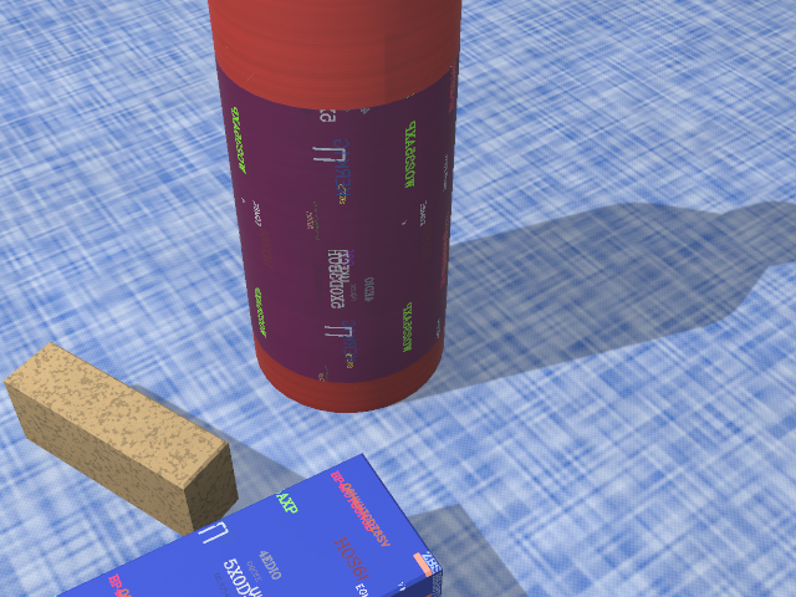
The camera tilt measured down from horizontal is 45 degrees.
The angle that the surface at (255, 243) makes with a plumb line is 0 degrees.
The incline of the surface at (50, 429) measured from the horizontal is 90 degrees.
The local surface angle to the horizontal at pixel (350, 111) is 88 degrees.
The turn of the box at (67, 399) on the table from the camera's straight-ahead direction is 57 degrees.
